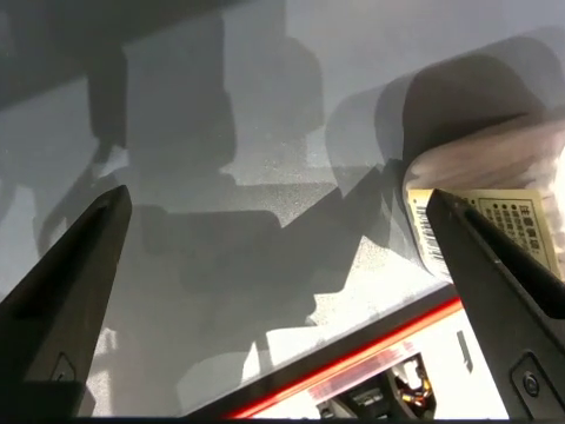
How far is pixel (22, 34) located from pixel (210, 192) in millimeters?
That's roughly 85 mm.

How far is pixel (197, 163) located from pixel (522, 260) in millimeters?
That's roughly 104 mm.

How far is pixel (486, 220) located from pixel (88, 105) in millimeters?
That's roughly 133 mm.

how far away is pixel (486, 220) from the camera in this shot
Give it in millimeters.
Somewhere near 109 mm.

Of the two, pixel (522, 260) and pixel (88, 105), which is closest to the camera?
Pixel (522, 260) is closer to the camera.

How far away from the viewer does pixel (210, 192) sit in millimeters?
That's 142 mm.

